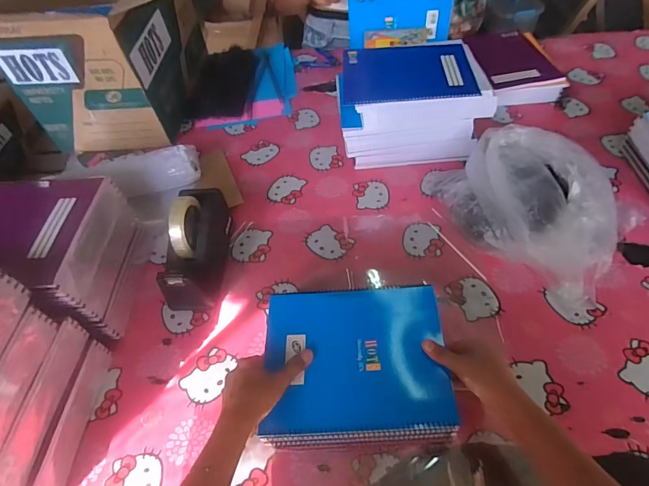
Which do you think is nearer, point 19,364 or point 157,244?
point 19,364

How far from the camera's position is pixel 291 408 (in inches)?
20.42

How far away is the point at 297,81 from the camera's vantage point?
1121mm

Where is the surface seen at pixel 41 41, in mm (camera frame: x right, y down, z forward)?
(-545, -391, 814)

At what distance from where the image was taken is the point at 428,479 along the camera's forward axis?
50.3cm

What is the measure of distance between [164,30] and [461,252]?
861 mm

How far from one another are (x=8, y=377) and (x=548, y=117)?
3.620 ft

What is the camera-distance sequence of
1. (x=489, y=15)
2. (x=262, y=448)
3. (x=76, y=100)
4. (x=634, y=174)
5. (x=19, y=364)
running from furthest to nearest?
(x=489, y=15), (x=76, y=100), (x=634, y=174), (x=262, y=448), (x=19, y=364)

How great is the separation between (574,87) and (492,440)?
0.92 meters

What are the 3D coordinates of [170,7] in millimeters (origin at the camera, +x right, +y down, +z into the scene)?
(-379, -584, 1024)

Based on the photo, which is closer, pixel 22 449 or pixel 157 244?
pixel 22 449

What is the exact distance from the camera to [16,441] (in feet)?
1.61

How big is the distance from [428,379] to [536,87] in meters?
0.78

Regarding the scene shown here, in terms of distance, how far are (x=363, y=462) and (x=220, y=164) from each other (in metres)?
0.68

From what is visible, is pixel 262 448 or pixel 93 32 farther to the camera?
pixel 93 32

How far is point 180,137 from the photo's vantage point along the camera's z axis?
1.01 metres

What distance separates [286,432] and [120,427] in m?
0.26

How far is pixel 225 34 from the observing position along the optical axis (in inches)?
93.36

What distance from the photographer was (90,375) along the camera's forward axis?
1.991ft

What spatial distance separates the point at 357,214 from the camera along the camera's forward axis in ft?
2.60

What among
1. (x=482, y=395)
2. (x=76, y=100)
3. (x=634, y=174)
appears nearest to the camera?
(x=482, y=395)

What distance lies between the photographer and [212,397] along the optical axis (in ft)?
1.97

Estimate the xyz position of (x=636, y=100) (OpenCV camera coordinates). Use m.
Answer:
(0.747, -0.342, 0.923)
